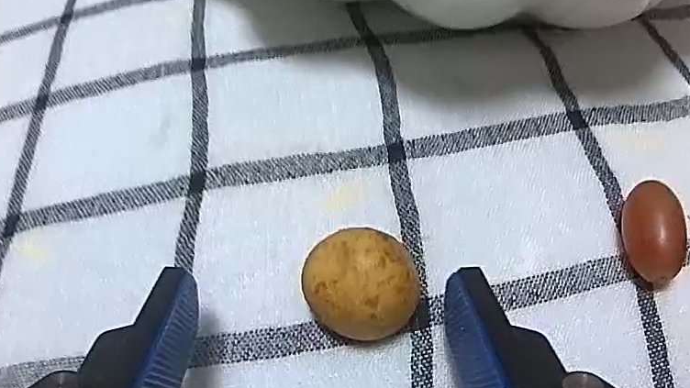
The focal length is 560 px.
1. With the gripper camera view in mind, would the tan fruit located at 361,284 be wider than 60 mm? Return JSON.
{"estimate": false}
2. Which is true of the tan fruit located at 361,284 compared with the checked cloth located at 289,116: it is farther from the camera, or it is closer to the camera? Return JSON.
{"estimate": "closer"}
3. Down or up: in the picture, where is the checked cloth located at 289,116 compared with the tan fruit located at 361,284? Return JSON.
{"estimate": "up"}
